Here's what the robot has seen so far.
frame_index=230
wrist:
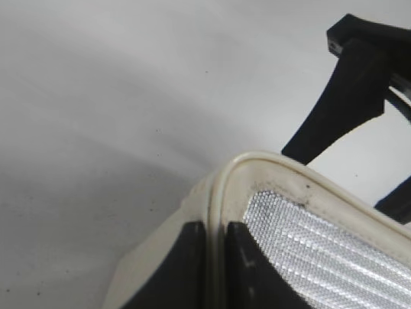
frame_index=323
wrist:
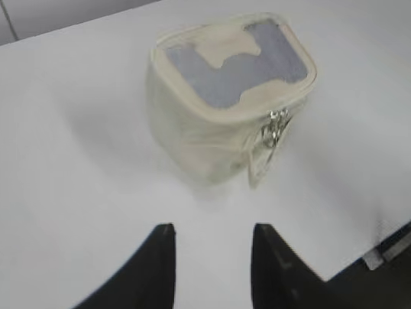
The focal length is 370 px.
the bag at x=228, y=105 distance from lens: 16.5 inches
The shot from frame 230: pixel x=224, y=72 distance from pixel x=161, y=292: 12.2 inches
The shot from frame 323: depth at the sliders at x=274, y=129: 18.3 inches
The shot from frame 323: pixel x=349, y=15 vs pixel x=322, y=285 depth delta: 26.2 inches
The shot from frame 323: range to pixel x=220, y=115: 16.2 inches
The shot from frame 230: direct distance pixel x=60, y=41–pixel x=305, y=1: 11.6 inches
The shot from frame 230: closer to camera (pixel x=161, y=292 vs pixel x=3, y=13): pixel x=161, y=292
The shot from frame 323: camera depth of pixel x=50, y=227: 18.5 inches
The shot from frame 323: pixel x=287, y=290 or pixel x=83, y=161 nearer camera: pixel x=287, y=290
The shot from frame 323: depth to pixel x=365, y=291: 47.9 inches
